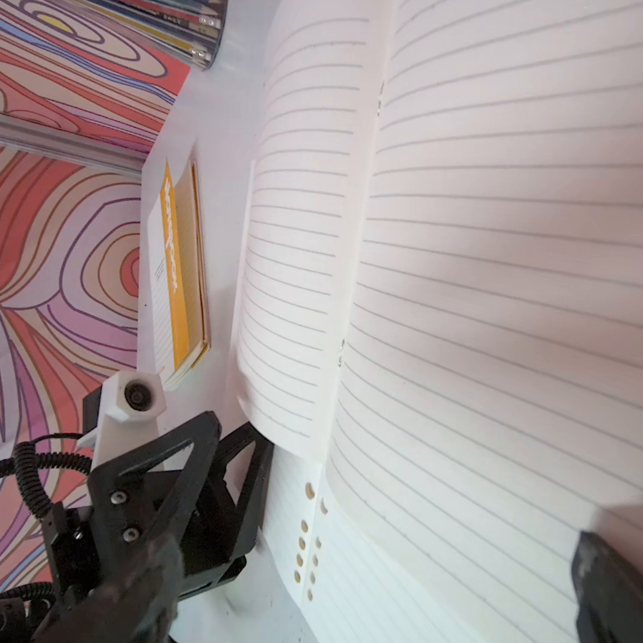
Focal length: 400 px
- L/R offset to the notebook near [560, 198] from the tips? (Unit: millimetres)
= 47 right
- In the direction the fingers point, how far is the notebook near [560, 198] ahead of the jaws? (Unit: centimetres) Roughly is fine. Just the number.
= 5
